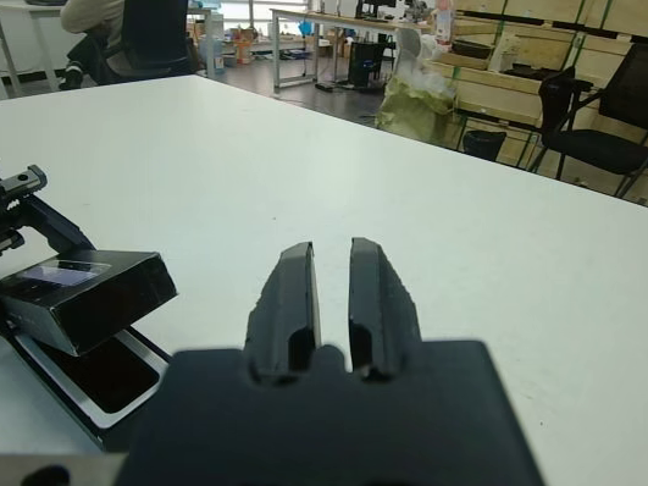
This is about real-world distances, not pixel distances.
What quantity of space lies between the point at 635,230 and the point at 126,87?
39.16 inches

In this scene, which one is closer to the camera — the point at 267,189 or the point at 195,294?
the point at 195,294

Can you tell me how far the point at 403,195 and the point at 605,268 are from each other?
0.232 m

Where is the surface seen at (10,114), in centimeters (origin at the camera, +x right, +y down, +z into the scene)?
(-52.1, -21.4, 62.3)

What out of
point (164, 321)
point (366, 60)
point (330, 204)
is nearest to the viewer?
point (164, 321)

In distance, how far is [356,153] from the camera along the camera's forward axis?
1.957 feet

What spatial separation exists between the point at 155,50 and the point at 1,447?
84.45 inches

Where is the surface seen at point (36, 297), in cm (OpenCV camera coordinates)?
(-13.6, 2.6, 17.3)

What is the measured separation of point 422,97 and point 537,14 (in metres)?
0.893

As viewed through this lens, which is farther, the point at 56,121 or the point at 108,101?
the point at 108,101

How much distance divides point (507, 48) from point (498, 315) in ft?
8.744

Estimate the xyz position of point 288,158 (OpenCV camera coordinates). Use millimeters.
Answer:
(-53, -126, 553)

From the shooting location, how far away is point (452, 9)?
261.8 centimetres

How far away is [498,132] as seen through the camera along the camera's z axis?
2.321 m

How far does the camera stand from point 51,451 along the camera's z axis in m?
0.178

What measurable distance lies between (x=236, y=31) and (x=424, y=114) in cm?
318.5

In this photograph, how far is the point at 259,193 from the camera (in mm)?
440

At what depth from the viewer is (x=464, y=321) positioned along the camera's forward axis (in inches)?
10.84

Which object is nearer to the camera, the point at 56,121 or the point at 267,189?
the point at 267,189

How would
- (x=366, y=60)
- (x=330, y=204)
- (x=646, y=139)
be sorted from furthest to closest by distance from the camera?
(x=366, y=60) > (x=646, y=139) > (x=330, y=204)

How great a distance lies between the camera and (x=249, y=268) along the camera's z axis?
315 millimetres

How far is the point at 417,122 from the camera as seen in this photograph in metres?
2.279

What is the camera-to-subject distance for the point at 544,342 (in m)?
0.262
